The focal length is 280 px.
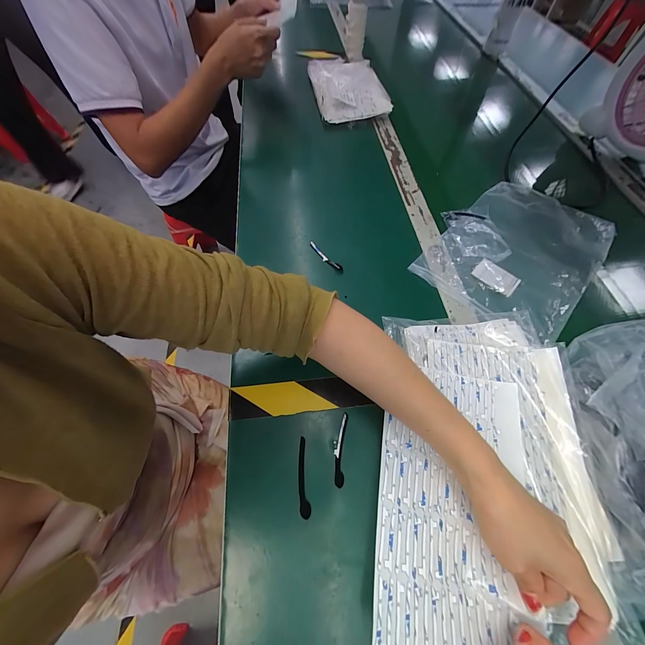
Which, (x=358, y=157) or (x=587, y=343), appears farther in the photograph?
(x=358, y=157)

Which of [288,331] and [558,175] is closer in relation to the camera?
[288,331]

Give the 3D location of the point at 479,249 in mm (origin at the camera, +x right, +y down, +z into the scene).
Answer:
(264, -123, 470)

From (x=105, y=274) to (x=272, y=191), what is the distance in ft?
2.568

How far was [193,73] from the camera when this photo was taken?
2.294 ft

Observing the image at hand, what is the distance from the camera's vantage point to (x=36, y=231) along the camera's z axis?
0.149 m

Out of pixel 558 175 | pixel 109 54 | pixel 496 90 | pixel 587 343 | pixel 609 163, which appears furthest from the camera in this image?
pixel 496 90

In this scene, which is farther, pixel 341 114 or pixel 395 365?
pixel 341 114

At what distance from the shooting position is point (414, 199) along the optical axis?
0.547 metres

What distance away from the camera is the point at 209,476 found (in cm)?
44.2

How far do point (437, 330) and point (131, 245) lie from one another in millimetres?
345

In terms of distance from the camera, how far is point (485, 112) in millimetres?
1059

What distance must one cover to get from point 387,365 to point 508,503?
136 millimetres

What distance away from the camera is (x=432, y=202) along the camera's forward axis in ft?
4.674

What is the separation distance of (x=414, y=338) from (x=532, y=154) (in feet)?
2.738

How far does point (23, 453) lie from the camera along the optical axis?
0.165 meters

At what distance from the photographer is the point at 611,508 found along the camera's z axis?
0.264 meters

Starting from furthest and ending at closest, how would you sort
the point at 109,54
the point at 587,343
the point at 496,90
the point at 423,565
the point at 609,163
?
the point at 496,90 > the point at 609,163 > the point at 109,54 > the point at 587,343 > the point at 423,565

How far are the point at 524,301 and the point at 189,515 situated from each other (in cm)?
59.0

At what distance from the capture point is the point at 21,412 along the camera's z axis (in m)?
0.162

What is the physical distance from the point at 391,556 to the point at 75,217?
341mm

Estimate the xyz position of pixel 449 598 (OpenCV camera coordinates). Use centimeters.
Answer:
(10.7, 23.3, 23.6)

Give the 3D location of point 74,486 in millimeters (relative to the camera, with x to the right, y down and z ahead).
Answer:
(-172, 113, 194)
